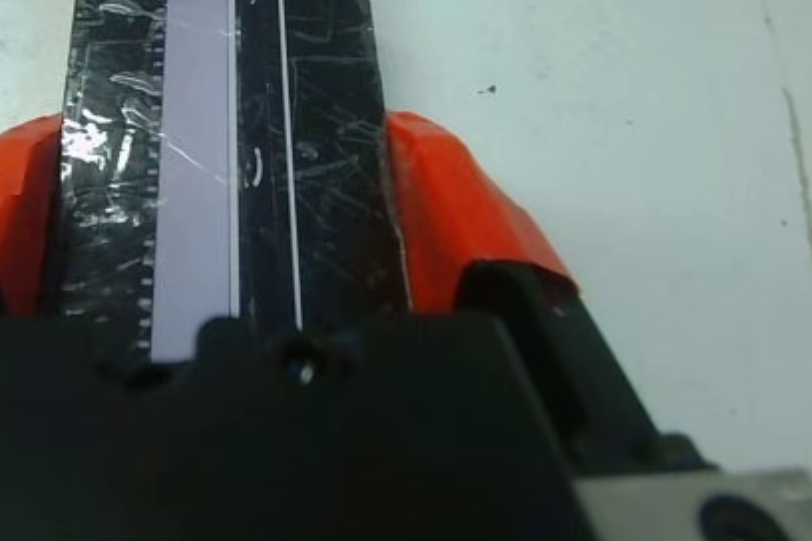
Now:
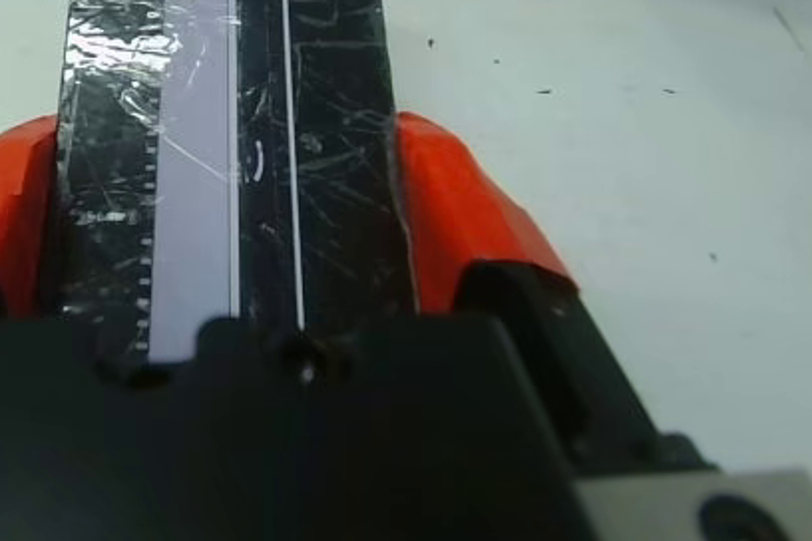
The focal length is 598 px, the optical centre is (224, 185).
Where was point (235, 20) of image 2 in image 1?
moved
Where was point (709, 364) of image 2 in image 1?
out of view
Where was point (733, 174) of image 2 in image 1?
out of view
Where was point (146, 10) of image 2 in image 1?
moved
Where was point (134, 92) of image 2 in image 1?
moved
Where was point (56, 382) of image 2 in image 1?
on the gripper
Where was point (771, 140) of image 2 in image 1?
out of view
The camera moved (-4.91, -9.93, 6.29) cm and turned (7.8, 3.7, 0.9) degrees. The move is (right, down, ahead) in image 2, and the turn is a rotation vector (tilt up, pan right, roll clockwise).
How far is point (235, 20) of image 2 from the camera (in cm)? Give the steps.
Same point in image 1: it moved, so can't triangulate
Depth by eye ≈ 11.5 cm
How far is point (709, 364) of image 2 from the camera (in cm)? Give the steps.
Same point in image 1: out of view, so can't triangulate
Depth by eye ≈ 11.4 cm
